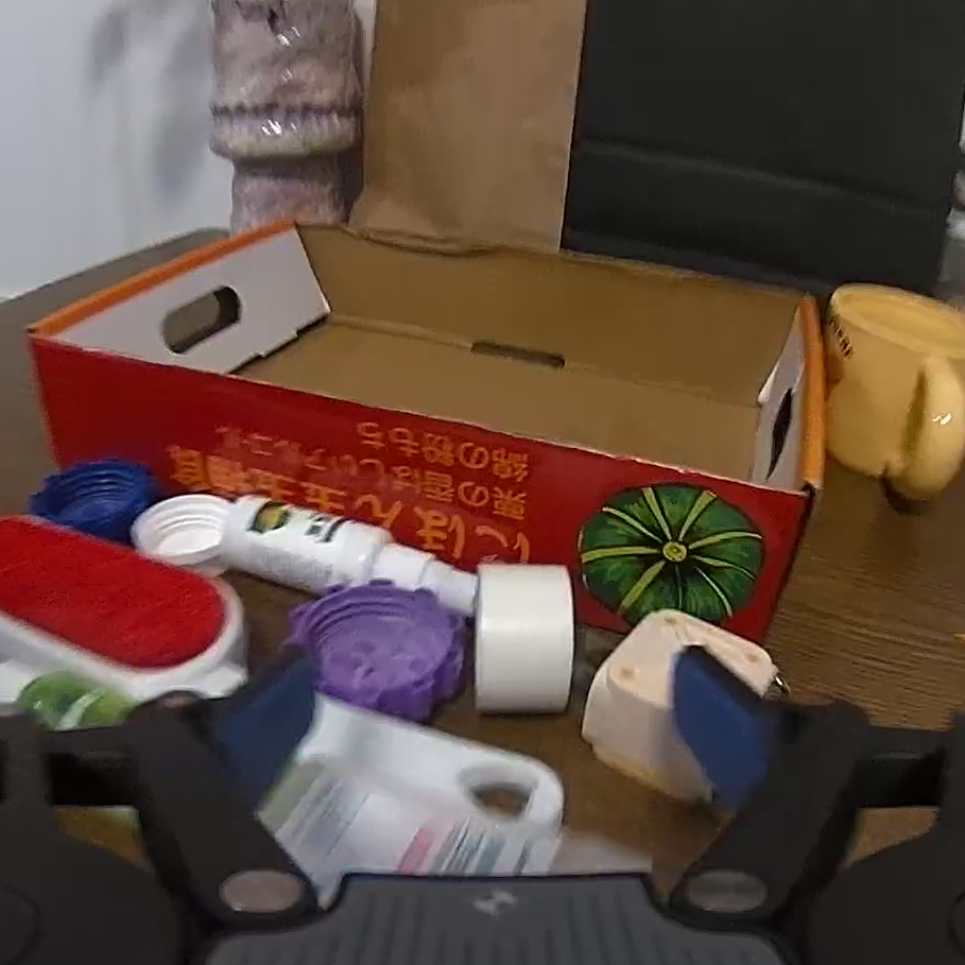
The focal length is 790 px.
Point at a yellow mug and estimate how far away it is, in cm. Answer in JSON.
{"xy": [906, 388], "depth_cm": 34.9}
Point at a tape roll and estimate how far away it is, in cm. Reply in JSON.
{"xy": [523, 637], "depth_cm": 21.4}
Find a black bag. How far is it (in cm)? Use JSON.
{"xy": [773, 90], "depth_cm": 42.9}
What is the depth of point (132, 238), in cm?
88.3
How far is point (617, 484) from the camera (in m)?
0.240
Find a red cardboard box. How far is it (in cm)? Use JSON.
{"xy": [391, 483], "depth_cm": 27.1}
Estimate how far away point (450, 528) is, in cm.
27.1
